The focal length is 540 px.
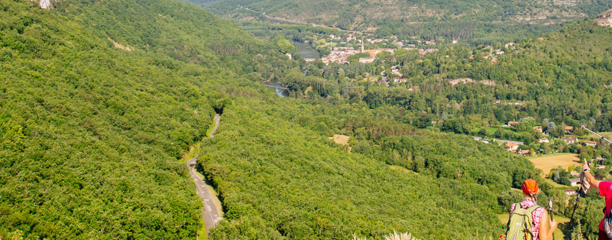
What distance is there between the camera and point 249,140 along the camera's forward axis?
4480 cm

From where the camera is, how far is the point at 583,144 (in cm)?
6689

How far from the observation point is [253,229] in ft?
86.4

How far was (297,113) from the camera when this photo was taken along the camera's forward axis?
65037mm

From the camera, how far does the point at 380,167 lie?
46.1m

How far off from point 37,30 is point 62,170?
24330 millimetres

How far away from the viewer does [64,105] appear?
3687cm

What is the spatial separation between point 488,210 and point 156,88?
3149cm

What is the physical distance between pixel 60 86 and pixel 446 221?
89.2 feet

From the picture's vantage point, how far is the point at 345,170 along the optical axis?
42.1 meters

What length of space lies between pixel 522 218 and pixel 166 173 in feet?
99.9

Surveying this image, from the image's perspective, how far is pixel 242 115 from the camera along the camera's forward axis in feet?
180

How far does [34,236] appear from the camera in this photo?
869 inches

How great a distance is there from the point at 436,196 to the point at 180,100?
1030 inches

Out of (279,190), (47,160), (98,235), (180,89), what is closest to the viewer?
(98,235)

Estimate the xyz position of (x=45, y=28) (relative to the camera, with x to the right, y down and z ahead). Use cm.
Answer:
(-2134, -782, 5192)

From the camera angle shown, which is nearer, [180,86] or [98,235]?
[98,235]

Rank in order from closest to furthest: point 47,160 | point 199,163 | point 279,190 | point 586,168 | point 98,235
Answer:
point 586,168 < point 98,235 < point 47,160 < point 279,190 < point 199,163

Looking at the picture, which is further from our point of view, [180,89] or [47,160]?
[180,89]

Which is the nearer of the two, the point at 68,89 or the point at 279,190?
the point at 279,190

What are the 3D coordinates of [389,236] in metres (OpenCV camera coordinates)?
(1.91, 2.61, 12.06)

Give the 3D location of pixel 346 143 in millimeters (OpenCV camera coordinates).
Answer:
(4458, 2371, 55926)

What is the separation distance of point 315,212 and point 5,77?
20547mm
